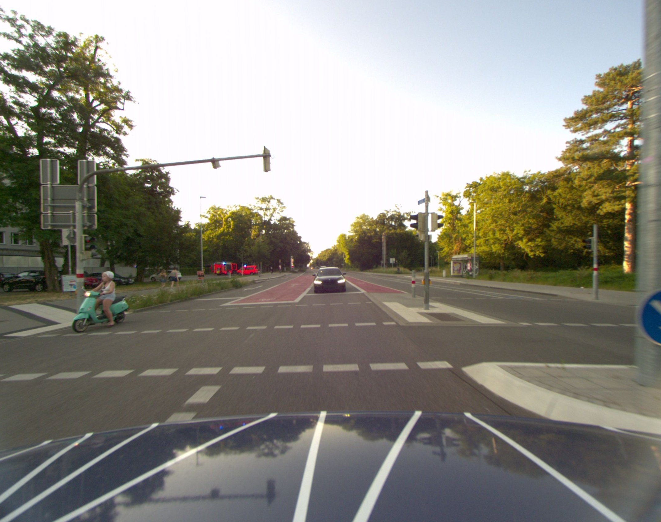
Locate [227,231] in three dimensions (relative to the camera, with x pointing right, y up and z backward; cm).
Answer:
(-2884, 800, -7805)

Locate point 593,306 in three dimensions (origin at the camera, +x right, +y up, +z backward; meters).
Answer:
(10.96, -1.91, -11.95)

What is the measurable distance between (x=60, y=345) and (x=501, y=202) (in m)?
51.5

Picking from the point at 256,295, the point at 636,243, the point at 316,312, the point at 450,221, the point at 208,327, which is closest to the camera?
the point at 208,327

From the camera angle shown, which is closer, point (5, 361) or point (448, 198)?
point (5, 361)

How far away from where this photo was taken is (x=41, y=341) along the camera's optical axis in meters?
7.15

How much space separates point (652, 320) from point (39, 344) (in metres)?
11.4

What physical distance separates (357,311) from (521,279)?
21905mm

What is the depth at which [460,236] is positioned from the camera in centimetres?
5325

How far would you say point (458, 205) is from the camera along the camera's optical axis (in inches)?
2674

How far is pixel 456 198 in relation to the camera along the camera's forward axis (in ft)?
227

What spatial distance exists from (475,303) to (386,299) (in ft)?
12.2

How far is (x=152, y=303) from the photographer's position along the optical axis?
12.4m

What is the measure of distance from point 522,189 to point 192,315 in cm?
4990

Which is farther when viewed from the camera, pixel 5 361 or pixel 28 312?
pixel 28 312

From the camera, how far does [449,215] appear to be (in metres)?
68.2

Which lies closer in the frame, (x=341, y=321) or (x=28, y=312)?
(x=341, y=321)

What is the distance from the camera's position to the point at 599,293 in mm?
16001

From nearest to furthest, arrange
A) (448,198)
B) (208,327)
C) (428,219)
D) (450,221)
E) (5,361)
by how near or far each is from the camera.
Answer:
1. (5,361)
2. (208,327)
3. (428,219)
4. (450,221)
5. (448,198)

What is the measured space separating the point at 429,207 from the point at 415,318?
3.56m

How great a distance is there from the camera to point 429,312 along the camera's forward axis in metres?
9.52

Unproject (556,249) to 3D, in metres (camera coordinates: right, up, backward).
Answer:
(38.01, 1.88, -48.30)

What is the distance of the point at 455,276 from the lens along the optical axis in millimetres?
37254
